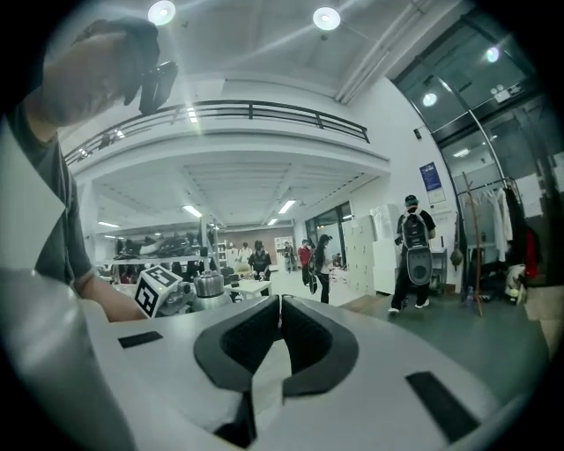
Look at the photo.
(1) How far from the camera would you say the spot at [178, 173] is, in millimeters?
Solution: 1784
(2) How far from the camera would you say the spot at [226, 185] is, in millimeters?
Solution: 2865
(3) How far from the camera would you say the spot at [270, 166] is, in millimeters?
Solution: 2343
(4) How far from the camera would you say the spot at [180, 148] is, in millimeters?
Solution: 1284
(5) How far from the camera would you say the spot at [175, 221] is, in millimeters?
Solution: 1286
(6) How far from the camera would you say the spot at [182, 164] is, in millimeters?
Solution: 1460
